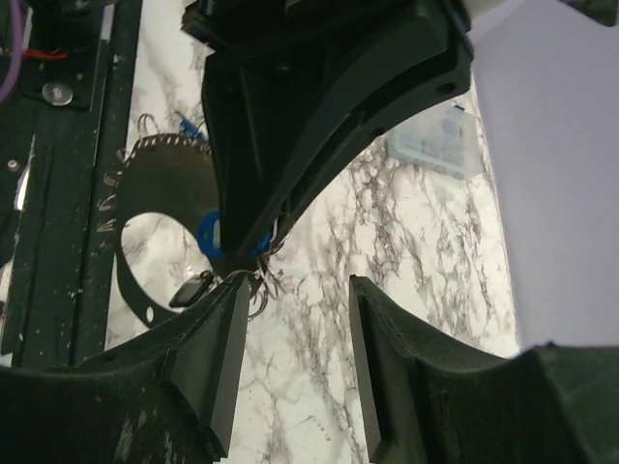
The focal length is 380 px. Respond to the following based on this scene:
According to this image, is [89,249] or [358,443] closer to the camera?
[89,249]

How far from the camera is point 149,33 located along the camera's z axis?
0.526m

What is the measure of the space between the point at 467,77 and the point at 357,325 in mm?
100

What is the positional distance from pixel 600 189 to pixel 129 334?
755 mm

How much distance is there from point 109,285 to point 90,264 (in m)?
0.032

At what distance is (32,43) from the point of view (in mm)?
443

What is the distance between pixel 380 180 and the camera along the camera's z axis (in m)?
0.658

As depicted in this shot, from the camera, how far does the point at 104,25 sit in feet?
1.642

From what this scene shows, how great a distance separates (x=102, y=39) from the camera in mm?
493

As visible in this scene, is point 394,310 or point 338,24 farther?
point 338,24

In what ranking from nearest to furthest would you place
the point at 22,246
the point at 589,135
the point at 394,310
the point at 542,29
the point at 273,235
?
1. the point at 394,310
2. the point at 273,235
3. the point at 22,246
4. the point at 589,135
5. the point at 542,29

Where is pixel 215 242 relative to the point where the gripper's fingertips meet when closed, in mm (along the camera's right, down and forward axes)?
(-41, -16, 35)

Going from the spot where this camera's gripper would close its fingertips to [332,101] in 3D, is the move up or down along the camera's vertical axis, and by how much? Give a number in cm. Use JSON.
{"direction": "up", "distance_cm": 6.6}

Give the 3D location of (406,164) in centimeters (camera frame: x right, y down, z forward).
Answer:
(17.3, -12.9, 69.7)

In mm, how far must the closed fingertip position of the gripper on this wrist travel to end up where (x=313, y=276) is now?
402

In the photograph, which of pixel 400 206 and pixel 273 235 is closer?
pixel 273 235

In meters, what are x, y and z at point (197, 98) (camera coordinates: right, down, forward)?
(-0.163, -0.194, 0.535)

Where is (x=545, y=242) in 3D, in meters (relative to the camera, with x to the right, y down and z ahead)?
(0.443, 0.014, 0.716)

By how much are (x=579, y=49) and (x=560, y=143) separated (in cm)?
17.1

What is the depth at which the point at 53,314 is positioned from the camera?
39.5cm

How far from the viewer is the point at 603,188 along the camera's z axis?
2.088ft

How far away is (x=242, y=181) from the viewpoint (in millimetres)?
161

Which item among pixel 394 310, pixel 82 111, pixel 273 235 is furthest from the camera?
pixel 82 111

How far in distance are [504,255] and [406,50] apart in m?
0.746

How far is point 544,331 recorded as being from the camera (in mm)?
700

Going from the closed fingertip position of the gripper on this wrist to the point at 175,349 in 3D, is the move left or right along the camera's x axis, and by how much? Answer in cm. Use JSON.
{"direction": "left", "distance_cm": 2.2}

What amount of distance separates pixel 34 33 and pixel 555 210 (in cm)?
84.9
